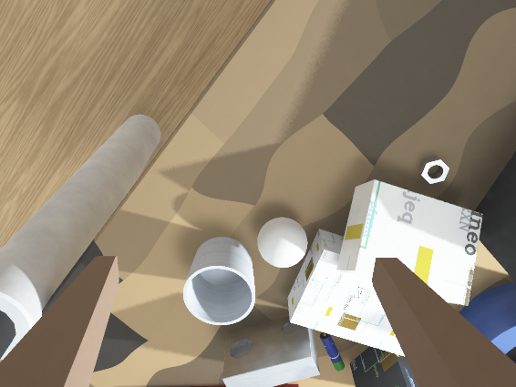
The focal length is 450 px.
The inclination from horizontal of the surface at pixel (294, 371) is 0°.
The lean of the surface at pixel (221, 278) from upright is 90°.
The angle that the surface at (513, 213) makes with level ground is 90°.
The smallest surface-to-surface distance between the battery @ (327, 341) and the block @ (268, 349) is 0.3 inches.
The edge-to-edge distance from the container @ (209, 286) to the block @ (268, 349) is 2.0 inches.
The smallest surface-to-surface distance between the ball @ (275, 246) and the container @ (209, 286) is 0.5 inches.
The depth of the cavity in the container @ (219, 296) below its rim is 1.8 inches.
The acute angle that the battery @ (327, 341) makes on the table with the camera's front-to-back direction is 23°.
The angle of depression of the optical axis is 65°.
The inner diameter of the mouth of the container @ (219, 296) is 2.2 inches.
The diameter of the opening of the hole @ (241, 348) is 0.9 inches.
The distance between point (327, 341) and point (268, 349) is 2.6 inches.
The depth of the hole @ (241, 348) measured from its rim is 0.3 inches.
